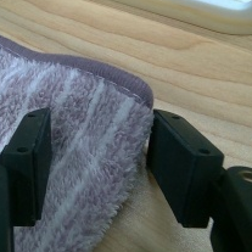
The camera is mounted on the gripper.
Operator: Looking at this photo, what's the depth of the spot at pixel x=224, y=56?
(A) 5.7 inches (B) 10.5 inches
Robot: A
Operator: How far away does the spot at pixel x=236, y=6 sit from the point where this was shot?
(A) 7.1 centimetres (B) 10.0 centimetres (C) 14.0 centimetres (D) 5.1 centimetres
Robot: C
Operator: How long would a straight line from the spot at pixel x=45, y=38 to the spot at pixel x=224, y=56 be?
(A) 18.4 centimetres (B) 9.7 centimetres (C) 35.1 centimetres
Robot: B
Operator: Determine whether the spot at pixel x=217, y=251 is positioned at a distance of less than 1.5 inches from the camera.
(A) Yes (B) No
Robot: B
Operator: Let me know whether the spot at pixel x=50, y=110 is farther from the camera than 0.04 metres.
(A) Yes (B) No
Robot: A
